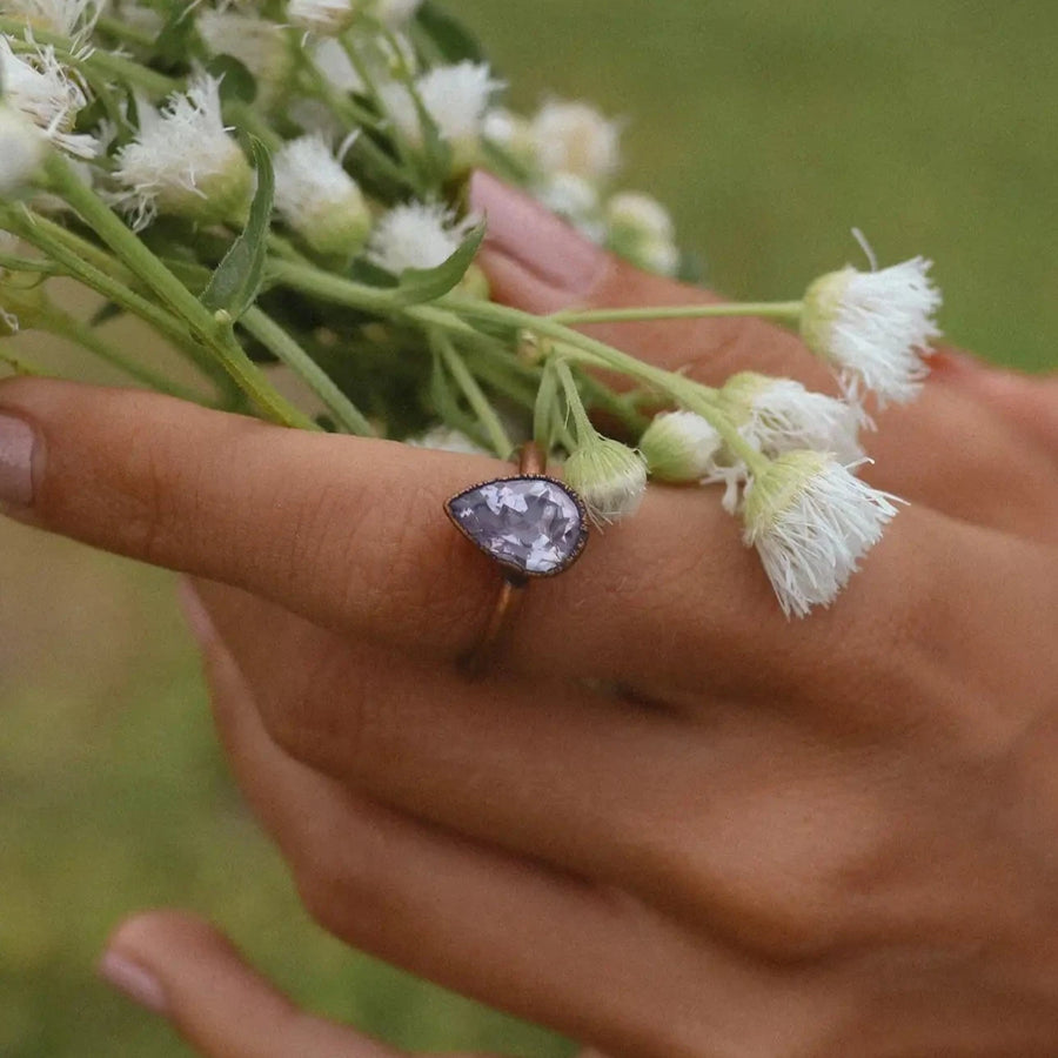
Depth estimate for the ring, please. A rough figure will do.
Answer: around 0.16m
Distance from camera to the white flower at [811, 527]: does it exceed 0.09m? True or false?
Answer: true
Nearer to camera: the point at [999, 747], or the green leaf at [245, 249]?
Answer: the green leaf at [245, 249]
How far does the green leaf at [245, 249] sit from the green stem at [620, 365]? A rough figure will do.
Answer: around 0.03m
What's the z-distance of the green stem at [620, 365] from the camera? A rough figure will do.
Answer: around 0.17m
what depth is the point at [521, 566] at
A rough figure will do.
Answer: around 0.16m
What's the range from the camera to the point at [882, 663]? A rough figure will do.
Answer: around 0.18m
